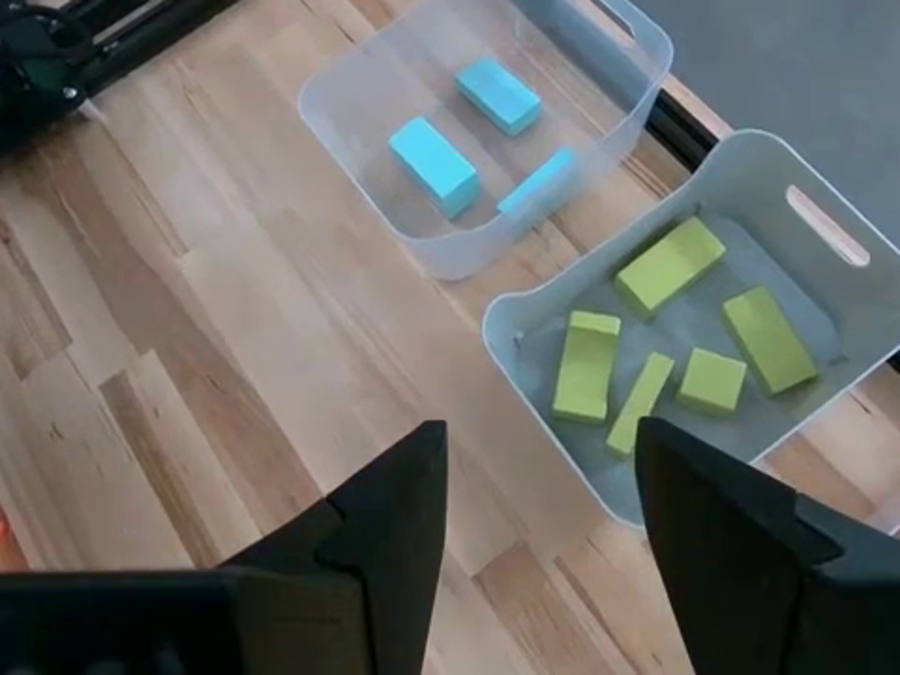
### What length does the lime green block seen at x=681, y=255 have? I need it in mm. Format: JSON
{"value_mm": 65}

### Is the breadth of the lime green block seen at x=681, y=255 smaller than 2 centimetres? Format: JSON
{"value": false}

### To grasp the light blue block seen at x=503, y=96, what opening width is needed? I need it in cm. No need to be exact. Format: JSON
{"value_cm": 3}

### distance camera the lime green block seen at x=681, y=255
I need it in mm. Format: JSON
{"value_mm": 364}

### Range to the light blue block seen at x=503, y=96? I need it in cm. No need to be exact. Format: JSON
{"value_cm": 42}

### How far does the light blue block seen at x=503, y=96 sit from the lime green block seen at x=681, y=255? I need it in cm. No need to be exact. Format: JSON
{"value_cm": 17}

